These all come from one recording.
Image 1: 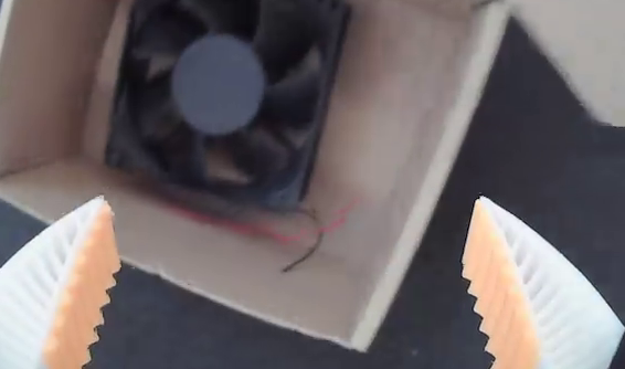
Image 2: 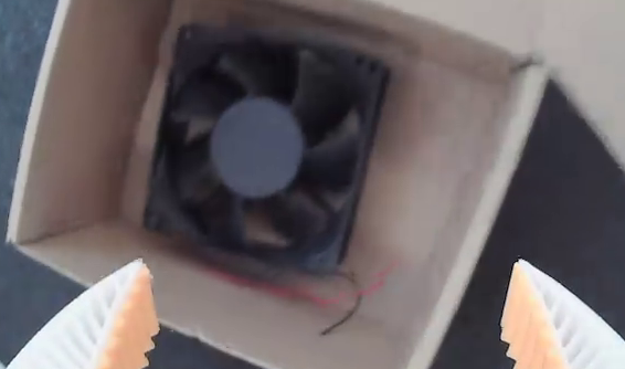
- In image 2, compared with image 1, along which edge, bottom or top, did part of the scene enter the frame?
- Top.
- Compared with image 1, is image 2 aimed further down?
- No.
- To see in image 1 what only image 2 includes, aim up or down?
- Up.
